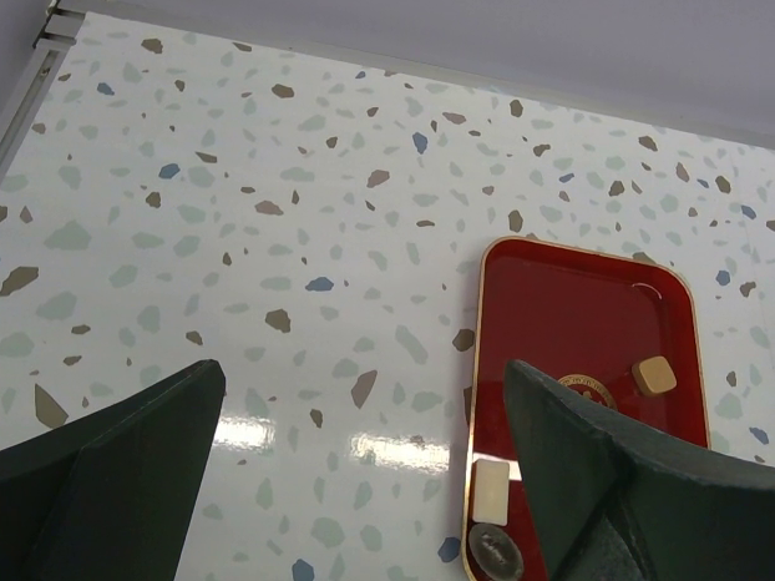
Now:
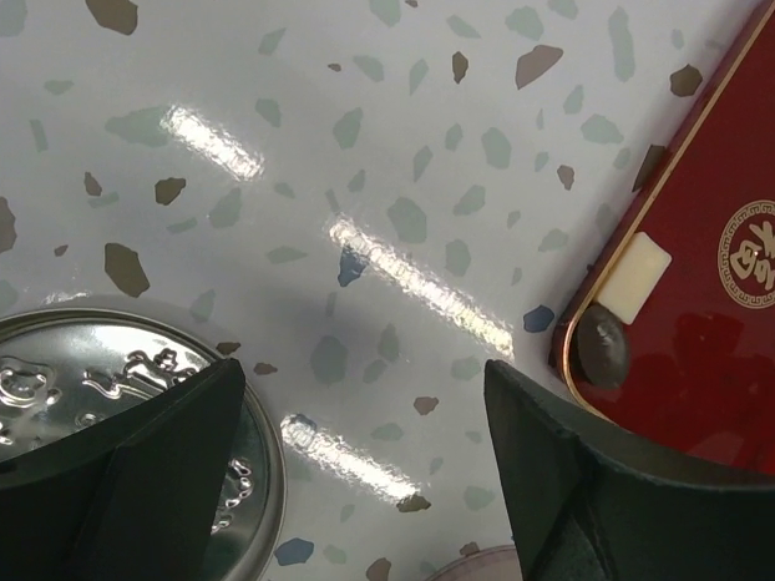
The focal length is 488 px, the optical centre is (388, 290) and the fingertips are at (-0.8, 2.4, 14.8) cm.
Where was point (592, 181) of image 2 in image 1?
[436, 434]
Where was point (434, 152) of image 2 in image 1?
[325, 478]
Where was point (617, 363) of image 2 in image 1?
[509, 561]
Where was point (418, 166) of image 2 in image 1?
[318, 492]
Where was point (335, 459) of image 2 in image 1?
out of view
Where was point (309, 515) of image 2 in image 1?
out of view
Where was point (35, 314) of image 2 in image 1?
out of view
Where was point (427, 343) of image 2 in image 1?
out of view
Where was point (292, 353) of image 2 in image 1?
out of view
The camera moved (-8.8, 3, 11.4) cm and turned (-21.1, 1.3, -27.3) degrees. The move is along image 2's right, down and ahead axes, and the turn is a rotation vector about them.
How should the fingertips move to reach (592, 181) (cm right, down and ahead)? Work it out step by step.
In image 1: (436, 434)
Lens distortion: small
With the camera's turn undone = (436, 434) rotated by (21.1, -1.3, 27.3) degrees = (396, 260)
Shift in x = 396 - 592 = -196 px
Pixels from centre = 396 - 388 = 8 px
Depth = (focal length * move right - pixels from centre * move ahead) / shift = (488 * (-8.8) - 8 * 11.4) / (-196) = (-4294.4 - 91.2) / (-196) = -4385.6 / (-196) = 22.4 cm
Right of the camera = (x - centre x) * depth / focal length = (592 - 388) * 22.4 / 488 = 9.4 cm
Down from the camera = (y - centre y) * depth / focal length = (181 - 290) * 22.4 / 488 = -5.0 cm
Offset = (right, down, depth) - fingertips = (9.4, -5.0, 22.4) - (-0.8, 2.4, 14.8) = (10.2, -7.4, 7.6) cm
Between the fingers? no
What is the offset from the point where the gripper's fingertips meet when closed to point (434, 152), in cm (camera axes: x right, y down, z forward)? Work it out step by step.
In image 1: (325, 478)
Lens distortion: small
With the camera's turn undone = (325, 478) rotated by (21.1, -1.3, 27.3) degrees = (283, 248)
Shift in x = 283 - 434 = -151 px
Pixels from centre = 283 - 388 = -105 px
Depth = (focal length * move right - pixels from centre * move ahead) / shift = (488 * (-8.8) - (-105) * 11.4) / (-151) = (-4294.4 - (-1197)) / (-151) = -3097.4 / (-151) = 20.5 cm
Right of the camera = (x - centre x) * depth / focal length = (434 - 388) * 20.5 / 488 = 1.9 cm
Down from the camera = (y - centre y) * depth / focal length = (152 - 290) * 20.5 / 488 = -5.8 cm
Offset = (right, down, depth) - fingertips = (1.9, -5.8, 20.5) - (-0.8, 2.4, 14.8) = (2.7, -8.2, 5.7) cm
Between the fingers? no
